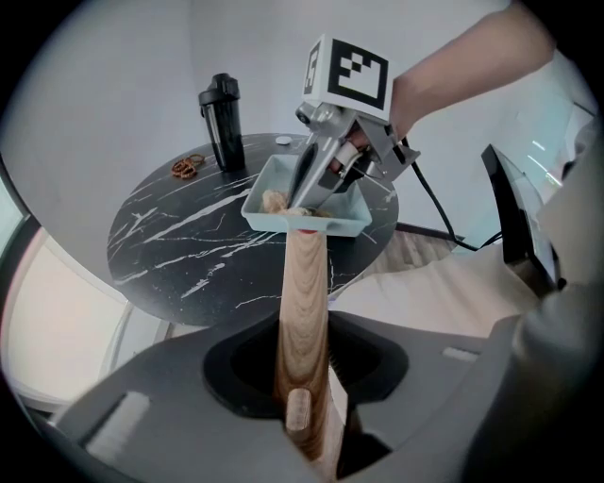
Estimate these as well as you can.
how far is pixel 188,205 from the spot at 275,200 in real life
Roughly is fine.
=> About 19 centimetres.
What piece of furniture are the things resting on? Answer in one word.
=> Table
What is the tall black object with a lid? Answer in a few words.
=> A black shaker bottle
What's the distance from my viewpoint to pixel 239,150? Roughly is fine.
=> About 29 centimetres.
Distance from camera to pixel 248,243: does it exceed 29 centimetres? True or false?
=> False.
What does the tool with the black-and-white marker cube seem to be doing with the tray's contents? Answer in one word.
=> Grasping
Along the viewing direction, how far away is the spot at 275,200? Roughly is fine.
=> About 18 centimetres.
